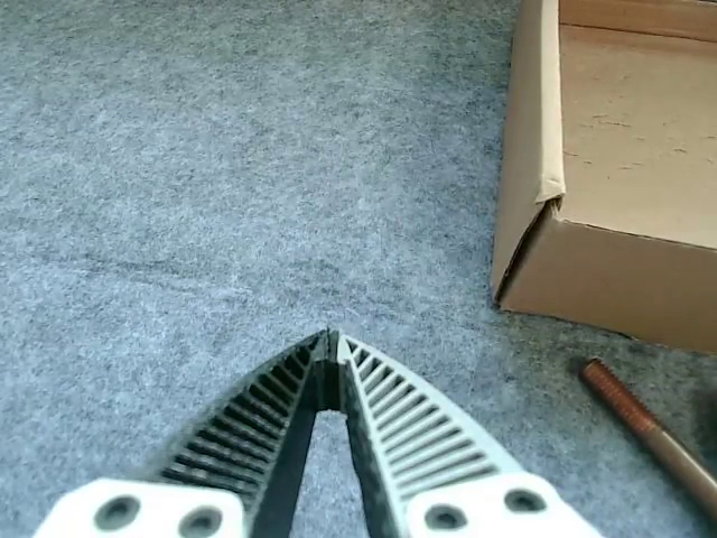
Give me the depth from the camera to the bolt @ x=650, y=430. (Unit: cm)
15.6 centimetres
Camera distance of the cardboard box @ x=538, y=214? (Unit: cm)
13.8 centimetres
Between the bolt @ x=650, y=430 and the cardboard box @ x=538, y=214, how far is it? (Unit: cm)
7.8 centimetres
